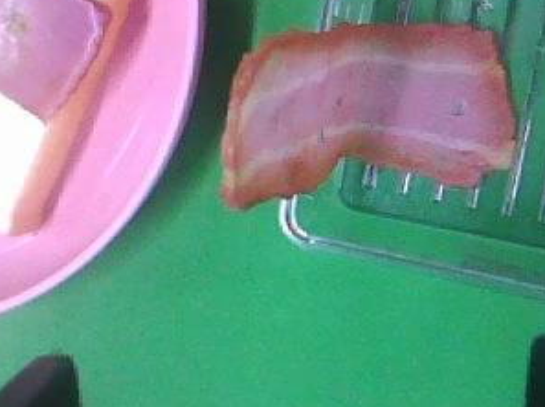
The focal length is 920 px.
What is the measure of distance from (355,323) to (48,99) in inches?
4.78

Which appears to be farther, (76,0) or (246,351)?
(246,351)

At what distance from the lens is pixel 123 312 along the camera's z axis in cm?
31.9

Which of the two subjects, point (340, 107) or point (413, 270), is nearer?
point (340, 107)

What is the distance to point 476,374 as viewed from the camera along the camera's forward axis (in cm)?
29.1

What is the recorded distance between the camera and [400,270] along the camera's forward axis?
294mm

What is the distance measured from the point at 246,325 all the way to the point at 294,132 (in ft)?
0.306

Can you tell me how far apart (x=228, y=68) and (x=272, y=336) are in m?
0.090

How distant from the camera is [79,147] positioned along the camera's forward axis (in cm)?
31.4

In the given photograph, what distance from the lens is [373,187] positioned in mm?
293

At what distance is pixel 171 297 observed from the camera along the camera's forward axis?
31.4 centimetres

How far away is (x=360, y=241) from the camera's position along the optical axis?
0.297 m

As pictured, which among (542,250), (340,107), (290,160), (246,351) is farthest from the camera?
(246,351)

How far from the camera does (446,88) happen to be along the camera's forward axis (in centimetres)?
27.3

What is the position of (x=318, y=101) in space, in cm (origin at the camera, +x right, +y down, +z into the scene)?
(1.2, -2.7, 24.5)

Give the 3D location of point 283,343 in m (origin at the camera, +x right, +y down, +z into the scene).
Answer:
(0.004, 0.047, 0.306)

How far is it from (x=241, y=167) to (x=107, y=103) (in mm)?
111

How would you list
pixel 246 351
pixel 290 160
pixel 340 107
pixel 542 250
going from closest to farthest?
pixel 290 160
pixel 340 107
pixel 542 250
pixel 246 351

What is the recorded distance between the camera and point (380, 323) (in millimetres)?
297

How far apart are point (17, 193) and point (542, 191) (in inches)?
6.54

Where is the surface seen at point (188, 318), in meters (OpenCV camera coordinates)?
(-0.029, 0.039, 0.313)

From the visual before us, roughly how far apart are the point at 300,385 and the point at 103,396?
70mm

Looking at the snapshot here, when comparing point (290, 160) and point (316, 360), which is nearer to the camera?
point (290, 160)
